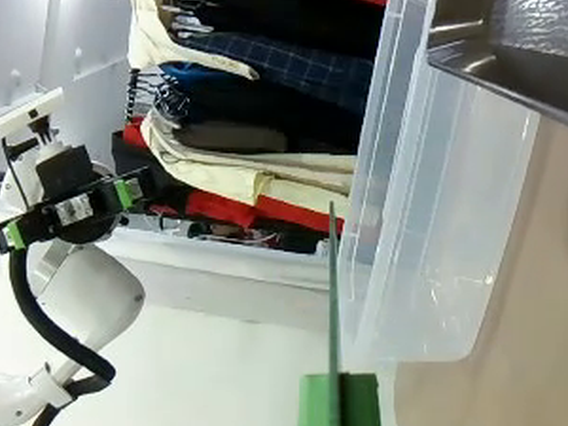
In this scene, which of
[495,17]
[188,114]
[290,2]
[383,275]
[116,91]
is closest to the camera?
[495,17]

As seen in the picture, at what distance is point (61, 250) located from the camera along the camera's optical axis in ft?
2.429

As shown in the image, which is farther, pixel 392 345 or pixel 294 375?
pixel 294 375

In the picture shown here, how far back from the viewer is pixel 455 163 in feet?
1.533

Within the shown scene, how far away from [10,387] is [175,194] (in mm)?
1190

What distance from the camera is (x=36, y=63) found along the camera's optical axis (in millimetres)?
3919

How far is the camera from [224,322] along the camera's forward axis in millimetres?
1813

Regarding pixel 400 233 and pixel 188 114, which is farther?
pixel 188 114

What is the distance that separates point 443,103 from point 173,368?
1.564 metres

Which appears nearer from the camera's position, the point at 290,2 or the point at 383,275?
the point at 383,275

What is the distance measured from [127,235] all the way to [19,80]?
195.2 cm

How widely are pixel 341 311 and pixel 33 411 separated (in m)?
0.411

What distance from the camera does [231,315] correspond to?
71.79 inches

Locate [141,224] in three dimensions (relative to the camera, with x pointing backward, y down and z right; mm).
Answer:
(-2432, 40, -518)

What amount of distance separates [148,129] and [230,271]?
0.517 metres

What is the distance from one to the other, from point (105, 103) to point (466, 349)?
5143 millimetres

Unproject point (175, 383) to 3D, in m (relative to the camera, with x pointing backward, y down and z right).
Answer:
(-1.879, 0.481, -0.312)

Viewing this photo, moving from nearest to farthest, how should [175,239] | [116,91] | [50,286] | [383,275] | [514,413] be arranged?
[514,413] < [383,275] < [50,286] < [175,239] < [116,91]

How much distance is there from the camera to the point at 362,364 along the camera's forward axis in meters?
0.519

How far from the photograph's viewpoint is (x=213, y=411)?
189.3cm

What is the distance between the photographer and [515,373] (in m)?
0.451

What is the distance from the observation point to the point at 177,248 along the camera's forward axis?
7.288ft

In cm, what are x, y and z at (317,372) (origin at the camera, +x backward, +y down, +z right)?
(-183.3, 43.6, 8.8)
